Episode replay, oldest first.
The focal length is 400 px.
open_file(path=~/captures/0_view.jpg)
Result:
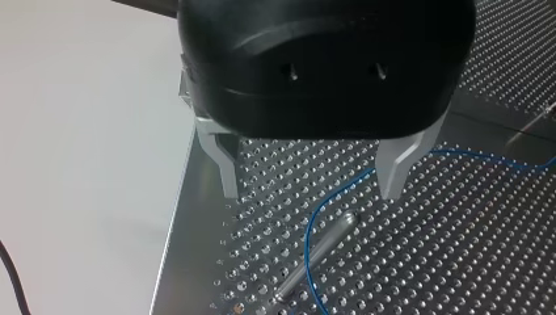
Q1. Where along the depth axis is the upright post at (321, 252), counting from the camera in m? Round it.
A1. 0.28 m

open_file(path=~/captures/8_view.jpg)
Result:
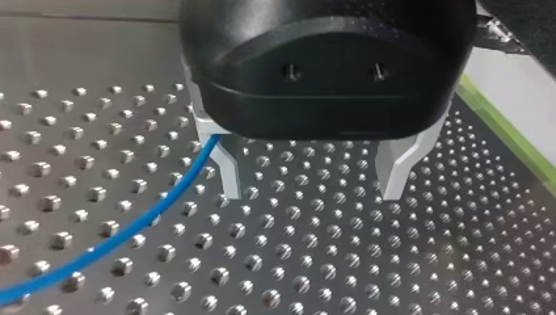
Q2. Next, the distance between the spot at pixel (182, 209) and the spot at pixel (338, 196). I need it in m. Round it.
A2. 0.11 m

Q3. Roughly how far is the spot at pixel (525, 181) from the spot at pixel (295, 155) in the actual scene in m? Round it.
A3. 0.24 m

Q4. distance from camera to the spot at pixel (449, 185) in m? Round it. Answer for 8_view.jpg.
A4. 0.32 m

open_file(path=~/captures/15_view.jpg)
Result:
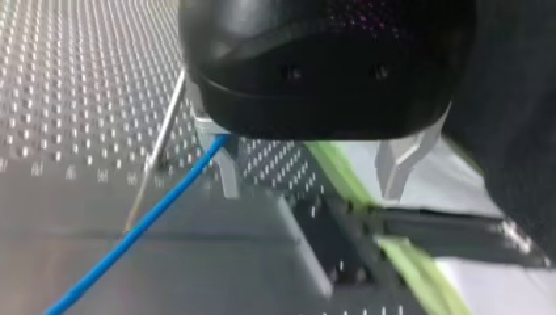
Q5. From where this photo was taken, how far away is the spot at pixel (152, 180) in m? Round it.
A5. 0.30 m

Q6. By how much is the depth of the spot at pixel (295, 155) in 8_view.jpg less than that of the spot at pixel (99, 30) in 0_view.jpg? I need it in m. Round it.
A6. 0.26 m

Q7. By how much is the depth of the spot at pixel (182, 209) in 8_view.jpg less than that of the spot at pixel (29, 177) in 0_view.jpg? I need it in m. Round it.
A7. 0.17 m

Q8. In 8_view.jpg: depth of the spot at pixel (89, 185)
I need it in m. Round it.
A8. 0.20 m

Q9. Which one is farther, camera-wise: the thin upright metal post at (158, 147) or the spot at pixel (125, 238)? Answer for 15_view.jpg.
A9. The thin upright metal post at (158, 147)

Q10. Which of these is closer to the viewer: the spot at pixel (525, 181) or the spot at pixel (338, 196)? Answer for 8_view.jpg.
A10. The spot at pixel (338, 196)

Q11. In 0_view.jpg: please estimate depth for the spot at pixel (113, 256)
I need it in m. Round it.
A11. 0.35 m

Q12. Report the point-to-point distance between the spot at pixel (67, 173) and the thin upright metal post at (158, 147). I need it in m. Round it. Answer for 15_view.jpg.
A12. 0.07 m

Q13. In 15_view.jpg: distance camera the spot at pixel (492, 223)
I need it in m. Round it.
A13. 0.56 m

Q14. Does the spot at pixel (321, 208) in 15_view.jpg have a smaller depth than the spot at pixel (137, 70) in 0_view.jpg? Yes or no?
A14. Yes

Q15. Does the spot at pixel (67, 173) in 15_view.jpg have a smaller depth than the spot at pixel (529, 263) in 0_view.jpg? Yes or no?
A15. Yes

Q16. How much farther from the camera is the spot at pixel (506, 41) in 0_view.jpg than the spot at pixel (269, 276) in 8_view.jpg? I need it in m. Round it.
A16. 0.60 m

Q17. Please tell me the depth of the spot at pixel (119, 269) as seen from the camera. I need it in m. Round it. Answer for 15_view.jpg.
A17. 0.23 m

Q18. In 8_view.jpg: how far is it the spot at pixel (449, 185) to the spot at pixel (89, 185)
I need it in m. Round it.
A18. 0.26 m

